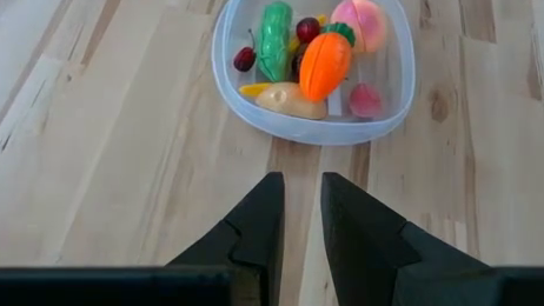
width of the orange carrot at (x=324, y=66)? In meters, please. 0.038m.
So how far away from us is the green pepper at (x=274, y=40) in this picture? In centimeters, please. 33.5cm.
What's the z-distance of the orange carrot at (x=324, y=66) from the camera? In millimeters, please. 305mm.
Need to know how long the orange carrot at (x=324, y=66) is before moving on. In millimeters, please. 59mm.
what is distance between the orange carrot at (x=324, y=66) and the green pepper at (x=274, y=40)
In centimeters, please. 5.7cm.
